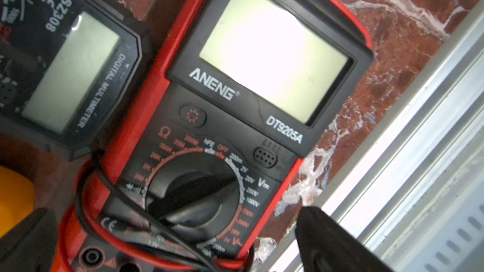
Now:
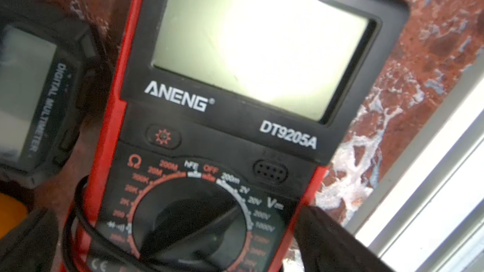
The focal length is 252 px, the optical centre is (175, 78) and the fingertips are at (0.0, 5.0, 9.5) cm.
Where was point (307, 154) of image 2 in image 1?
[293, 147]
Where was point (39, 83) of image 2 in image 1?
[97, 67]
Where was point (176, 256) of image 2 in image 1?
[178, 221]
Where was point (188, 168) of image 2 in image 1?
[206, 145]
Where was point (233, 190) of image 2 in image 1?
[236, 168]
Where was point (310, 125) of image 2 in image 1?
[299, 125]
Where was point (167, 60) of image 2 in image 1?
[210, 55]
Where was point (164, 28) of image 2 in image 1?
[215, 30]
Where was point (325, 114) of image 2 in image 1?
[310, 119]
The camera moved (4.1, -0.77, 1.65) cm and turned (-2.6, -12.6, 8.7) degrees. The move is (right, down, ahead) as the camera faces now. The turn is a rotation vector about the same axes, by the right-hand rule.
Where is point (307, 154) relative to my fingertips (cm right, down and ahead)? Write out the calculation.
In image 1: (293, 147)
Lens distortion: small
Corrected for the turn = (293, 147) rotated by (2.6, 12.6, -8.7) degrees = (378, 118)
Shift in x = 378 - 307 = 71 px
Pixels from centre = 378 - 175 = 203 px
Depth = (focal length * move right - pixels from centre * move ahead) / shift = (252 * 4.1 - 203 * 1.65) / 71 = (1033.2 - 334.95) / 71 = 698.25 / 71 = 9.8 cm
Right of the camera ≈ 5.2 cm
Down from the camera ≈ 2.8 cm
Offset = (right, down, depth) - fingertips = (5.2, 2.8, 9.8) - (0.0, 5.0, 9.5) = (5.2, -2.2, 0.3) cm
Between the fingers? no
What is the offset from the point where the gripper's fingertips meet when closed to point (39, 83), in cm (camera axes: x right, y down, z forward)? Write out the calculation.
In image 1: (97, 67)
Lens distortion: small
Corrected for the turn = (97, 67) rotated by (2.6, 12.6, -8.7) degrees = (153, 64)
Shift in x = 153 - 39 = 114 px
Pixels from centre = 153 - 175 = -22 px
Depth = (focal length * move right - pixels from centre * move ahead) / shift = (252 * 4.1 - (-22) * 1.65) / 114 = (1033.2 - (-36.3)) / 114 = 1069.5 / 114 = 9.4 cm
Right of the camera = (x - centre x) * depth / focal length = (39 - 175) * 9.4 / 252 = -5.1 cm
Down from the camera = (y - centre y) * depth / focal length = (83 - 78) * 9.4 / 252 = 0.2 cm
Offset = (right, down, depth) - fingertips = (-5.1, 0.2, 9.4) - (0.0, 5.0, 9.5) = (-5.1, -4.8, -0.1) cm
Between the fingers? no
